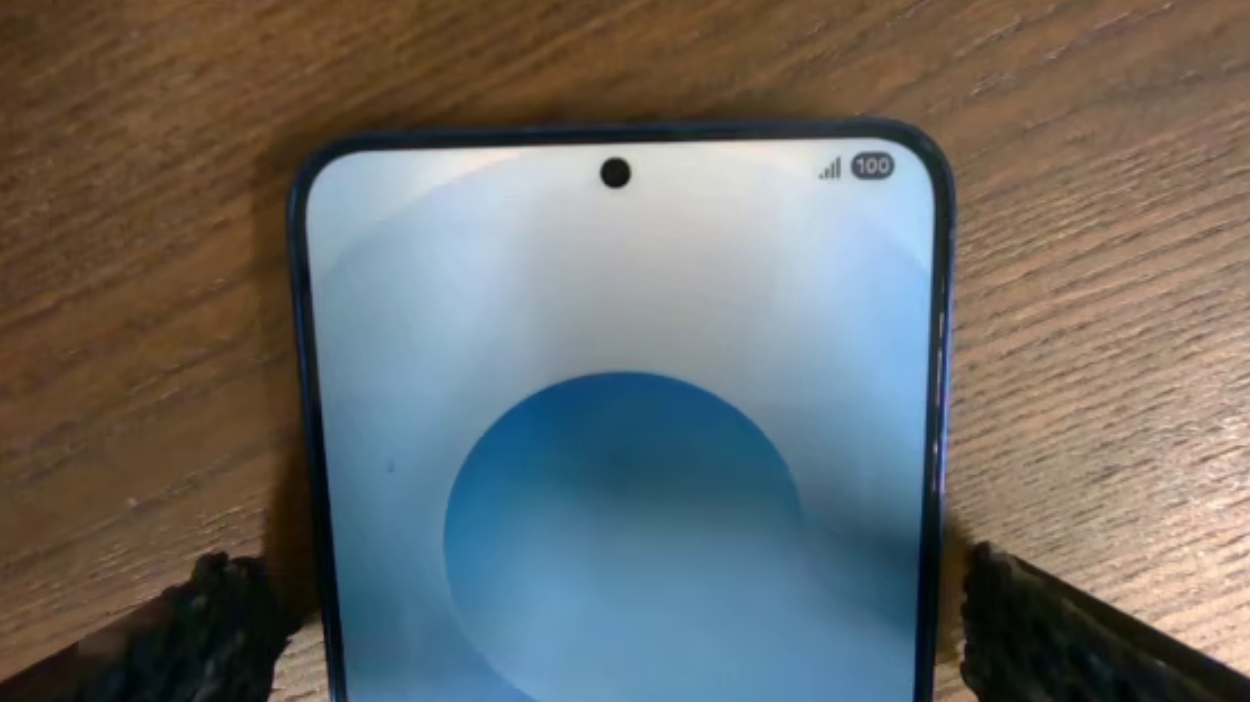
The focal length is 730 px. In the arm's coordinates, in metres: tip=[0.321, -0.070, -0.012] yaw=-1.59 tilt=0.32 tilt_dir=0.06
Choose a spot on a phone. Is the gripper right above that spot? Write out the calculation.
Phone: pixel (623, 318)
Going straight down, the gripper lands at: (622, 597)
Error right in the image ≈ 0.000 m
Error up in the image ≈ 0.037 m
Image right, in the arm's axes = (cos(yaw), sin(yaw)) = (cos(-1.59), sin(-1.59)) = (-0.019, -1.000)
Image up, in the arm's axes = (-sin(yaw), cos(yaw)) = (1.000, -0.019)
Move = error right × image right + error up × image up = 0.000 × (-0.019, -1.000) + 0.037 × (1.000, -0.019) = (0.037, -0.001) m
New position = tip + move = (0.321, -0.070) + (0.037, -0.001) = (0.358, -0.071) m
Distance to move = √(0.037² + (-0.001)²) = 0.037 m
Lined up (within 0.02 m)? 0.037 ≥ 0.02, so no
